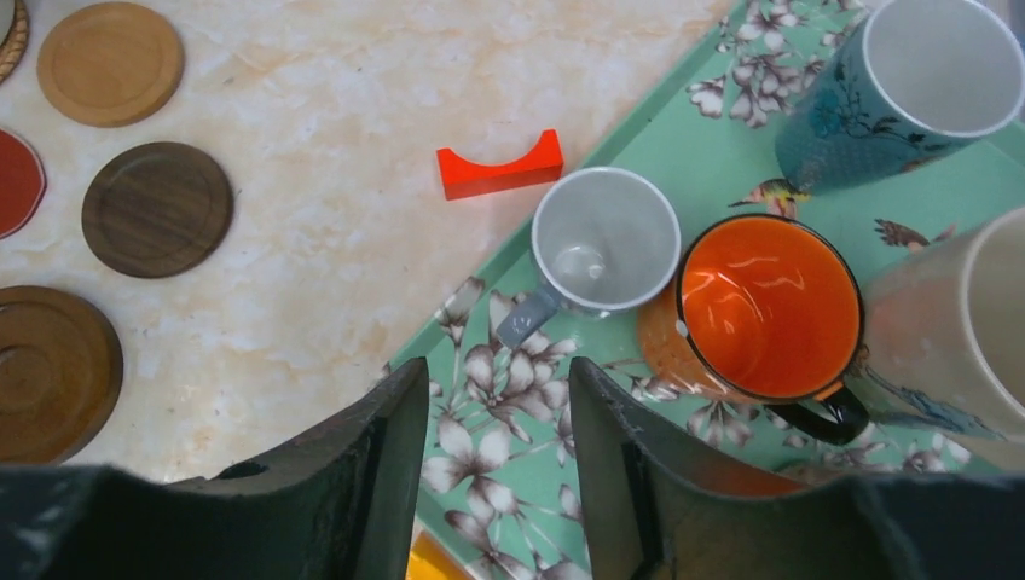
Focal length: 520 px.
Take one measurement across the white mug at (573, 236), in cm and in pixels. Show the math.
Real span ≈ 6.6 cm
Edge pixels: (556, 183), (600, 316)
Span in the image = √((600 − 556)² + (316 − 183)²) = 140 px
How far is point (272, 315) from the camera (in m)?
0.319
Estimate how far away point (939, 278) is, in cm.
20.1
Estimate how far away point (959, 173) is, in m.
0.354
